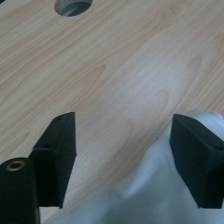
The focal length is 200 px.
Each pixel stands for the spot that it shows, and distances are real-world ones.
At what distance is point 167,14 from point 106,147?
16.2 cm

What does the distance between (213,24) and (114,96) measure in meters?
0.129

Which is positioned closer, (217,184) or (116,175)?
(217,184)

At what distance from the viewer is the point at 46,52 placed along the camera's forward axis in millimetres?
222

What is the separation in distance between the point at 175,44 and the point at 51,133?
6.76 inches

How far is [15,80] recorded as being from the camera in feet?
0.690

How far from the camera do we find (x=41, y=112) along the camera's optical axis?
19.0 cm

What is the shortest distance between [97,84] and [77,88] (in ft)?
0.067

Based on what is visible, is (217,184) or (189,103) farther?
(189,103)

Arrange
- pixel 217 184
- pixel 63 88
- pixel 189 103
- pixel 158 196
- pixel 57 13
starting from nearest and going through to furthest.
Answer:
pixel 217 184, pixel 158 196, pixel 189 103, pixel 63 88, pixel 57 13

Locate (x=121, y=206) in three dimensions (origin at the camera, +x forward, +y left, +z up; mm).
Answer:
(139, -7, -65)

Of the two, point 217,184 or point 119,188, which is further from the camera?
point 119,188

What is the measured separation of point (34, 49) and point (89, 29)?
6.7cm

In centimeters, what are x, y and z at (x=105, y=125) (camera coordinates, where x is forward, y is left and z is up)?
(17.7, 0.5, -1.2)

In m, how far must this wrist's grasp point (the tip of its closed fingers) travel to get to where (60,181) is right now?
0.049

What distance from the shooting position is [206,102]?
0.177 m

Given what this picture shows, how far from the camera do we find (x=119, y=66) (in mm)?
203

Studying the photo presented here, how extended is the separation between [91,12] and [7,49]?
0.107m

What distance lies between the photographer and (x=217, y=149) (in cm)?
7.1

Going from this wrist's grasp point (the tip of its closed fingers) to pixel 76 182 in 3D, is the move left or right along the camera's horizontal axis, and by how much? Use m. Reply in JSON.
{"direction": "left", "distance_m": 0.033}

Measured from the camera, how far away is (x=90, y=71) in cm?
20.5

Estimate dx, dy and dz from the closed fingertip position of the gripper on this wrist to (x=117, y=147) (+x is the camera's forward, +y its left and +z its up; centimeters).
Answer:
(5.4, 0.1, -2.2)

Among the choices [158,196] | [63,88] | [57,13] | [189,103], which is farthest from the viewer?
[57,13]

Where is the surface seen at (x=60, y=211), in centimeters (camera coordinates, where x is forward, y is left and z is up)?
(15.2, 3.9, -7.6)

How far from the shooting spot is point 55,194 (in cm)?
7.5

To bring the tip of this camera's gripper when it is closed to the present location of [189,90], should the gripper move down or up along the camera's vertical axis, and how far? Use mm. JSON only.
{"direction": "up", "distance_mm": 27}

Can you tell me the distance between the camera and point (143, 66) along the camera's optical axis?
0.655 ft
